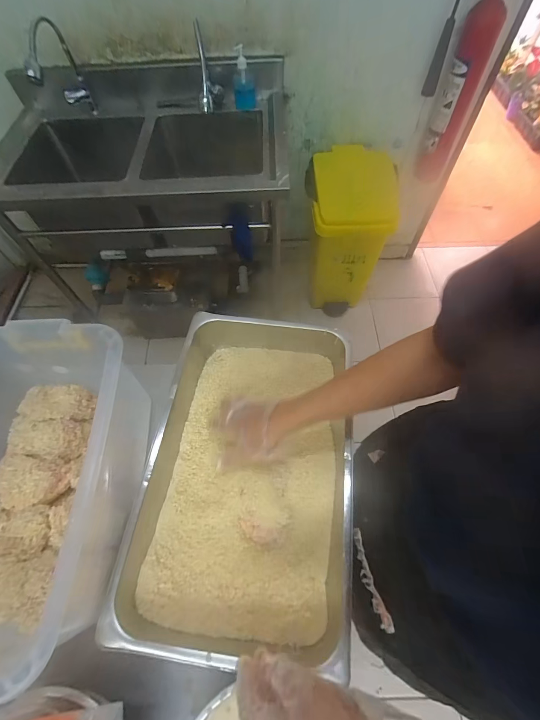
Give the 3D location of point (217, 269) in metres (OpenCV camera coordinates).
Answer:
(-0.284, -0.503, 1.751)

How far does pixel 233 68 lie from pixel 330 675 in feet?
5.051

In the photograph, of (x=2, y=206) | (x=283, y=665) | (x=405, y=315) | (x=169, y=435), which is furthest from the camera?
(x=405, y=315)

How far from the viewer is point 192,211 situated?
3.243 feet

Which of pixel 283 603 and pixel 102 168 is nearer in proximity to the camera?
pixel 283 603

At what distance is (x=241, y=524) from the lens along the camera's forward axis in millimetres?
536

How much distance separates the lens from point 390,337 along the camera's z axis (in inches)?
73.62

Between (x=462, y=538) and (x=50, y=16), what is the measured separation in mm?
1894

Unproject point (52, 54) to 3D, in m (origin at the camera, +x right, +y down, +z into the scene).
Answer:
(-0.783, -1.103, 1.129)

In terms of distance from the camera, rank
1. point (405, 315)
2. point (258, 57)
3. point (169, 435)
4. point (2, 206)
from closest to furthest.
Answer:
point (169, 435)
point (2, 206)
point (258, 57)
point (405, 315)

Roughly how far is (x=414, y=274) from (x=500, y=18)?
1.087 metres

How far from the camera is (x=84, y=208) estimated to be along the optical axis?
3.189ft

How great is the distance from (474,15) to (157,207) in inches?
46.13

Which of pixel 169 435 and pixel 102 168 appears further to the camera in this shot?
pixel 102 168

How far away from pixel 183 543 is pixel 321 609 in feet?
0.766

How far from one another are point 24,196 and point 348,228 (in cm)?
105.2

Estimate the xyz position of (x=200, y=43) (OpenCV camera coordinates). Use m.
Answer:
(-0.222, -1.014, 1.000)

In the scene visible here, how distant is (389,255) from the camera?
6.240ft

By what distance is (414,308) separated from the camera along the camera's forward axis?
70.29 inches

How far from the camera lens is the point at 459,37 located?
3.361 ft

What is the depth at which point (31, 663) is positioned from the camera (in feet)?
1.056

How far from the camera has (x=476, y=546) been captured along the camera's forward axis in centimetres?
32.9

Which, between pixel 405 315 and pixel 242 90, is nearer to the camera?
pixel 242 90
